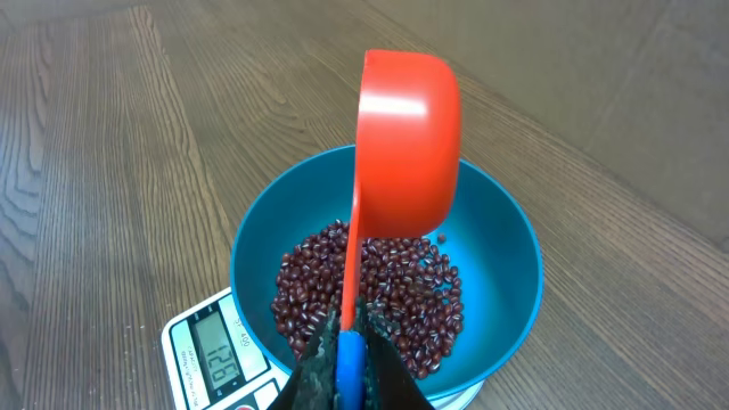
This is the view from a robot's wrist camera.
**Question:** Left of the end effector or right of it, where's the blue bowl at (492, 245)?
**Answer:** Right

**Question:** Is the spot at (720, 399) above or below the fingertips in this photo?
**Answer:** Below

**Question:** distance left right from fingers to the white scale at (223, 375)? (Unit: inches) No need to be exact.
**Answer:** Left by 4 in

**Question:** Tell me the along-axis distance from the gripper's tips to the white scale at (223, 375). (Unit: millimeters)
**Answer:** ~100 mm

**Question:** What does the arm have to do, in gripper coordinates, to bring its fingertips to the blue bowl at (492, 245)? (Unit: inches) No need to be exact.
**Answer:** Right by 3 in, down by 2 in, forward by 5 in

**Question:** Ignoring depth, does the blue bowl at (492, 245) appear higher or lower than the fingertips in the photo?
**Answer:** Higher

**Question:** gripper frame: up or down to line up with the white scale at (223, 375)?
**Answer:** Down

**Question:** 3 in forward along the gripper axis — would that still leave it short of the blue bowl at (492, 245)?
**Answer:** Yes

